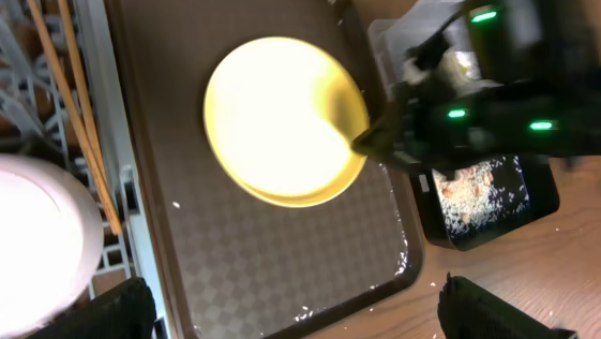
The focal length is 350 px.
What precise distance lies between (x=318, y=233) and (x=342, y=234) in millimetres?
31

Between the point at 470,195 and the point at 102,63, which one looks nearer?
the point at 102,63

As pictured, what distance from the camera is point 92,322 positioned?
0.067m

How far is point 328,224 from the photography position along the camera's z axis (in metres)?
0.392

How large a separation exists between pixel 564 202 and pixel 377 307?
464 millimetres

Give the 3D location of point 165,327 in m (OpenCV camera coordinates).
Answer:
(-0.084, 0.098, 0.212)

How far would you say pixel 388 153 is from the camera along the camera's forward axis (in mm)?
316

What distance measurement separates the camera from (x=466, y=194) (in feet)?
1.667

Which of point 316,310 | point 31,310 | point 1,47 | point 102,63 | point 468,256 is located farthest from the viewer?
point 468,256

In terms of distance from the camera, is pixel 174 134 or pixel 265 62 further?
pixel 265 62

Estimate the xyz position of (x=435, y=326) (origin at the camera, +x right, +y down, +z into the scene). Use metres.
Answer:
(0.170, 0.199, 0.439)

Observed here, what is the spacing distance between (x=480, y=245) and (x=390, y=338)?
17.8cm

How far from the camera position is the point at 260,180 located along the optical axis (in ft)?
1.192

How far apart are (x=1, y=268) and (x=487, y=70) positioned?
1.044 ft

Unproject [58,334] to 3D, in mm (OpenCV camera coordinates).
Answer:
(-44, 30, 61)

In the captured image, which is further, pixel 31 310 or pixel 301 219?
pixel 301 219

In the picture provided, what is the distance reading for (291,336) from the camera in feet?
1.127

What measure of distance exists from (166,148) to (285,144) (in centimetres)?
12.5

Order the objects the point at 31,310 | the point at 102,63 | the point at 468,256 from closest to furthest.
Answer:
1. the point at 31,310
2. the point at 102,63
3. the point at 468,256

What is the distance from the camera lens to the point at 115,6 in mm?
326

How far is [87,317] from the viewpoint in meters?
0.068

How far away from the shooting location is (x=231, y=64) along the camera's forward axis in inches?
14.49

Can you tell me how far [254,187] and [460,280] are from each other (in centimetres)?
28.3
